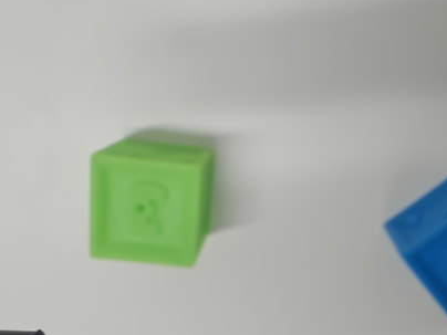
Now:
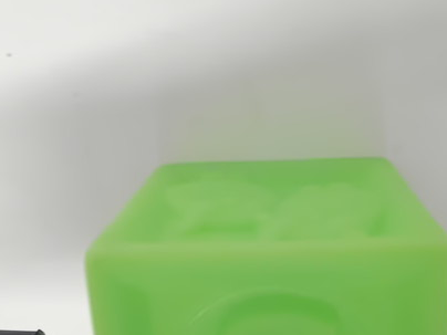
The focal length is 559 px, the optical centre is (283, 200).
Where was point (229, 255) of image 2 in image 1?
[134, 163]
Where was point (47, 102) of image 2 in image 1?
[80, 108]
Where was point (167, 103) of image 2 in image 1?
[127, 115]
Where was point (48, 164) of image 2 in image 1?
[76, 132]
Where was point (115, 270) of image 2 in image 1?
[98, 162]
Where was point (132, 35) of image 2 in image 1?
[117, 87]
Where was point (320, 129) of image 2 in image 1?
[187, 133]
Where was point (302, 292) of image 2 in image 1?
[155, 177]
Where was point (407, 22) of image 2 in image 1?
[222, 97]
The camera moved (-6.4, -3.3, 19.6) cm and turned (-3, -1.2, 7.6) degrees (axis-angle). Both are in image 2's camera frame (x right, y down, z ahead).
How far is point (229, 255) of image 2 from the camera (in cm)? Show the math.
In image 1: (134, 163)
Lens distortion: small
Without the rotation = (134, 163) rotated by (3, 1.2, -7.6) degrees = (140, 153)
Shift in y = 153 - 255 = -102 px
Pixels from centre = 153 - 200 = -47 px
Depth = (focal length * move down - pixels from centre * move ahead) / shift = (559 * (-3.3) - (-47) * 19.6) / (-102) = (-1844.7 - (-921.2)) / (-102) = -923.5 / (-102) = 9.1 cm
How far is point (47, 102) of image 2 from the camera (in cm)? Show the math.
In image 1: (80, 108)
Lens distortion: small
Without the rotation = (80, 108) rotated by (3, 1.2, -7.6) degrees = (79, 106)
Shift in x = 79 - 47 = 32 px
Pixels from centre = 79 - 283 = -204 px
Depth = (focal length * move right - pixels from centre * move ahead) / shift = (559 * (-6.4) - (-204) * 19.6) / 32 = (-3577.6 - (-3998.4)) / 32 = 420.8 / 32 = 13.2 cm
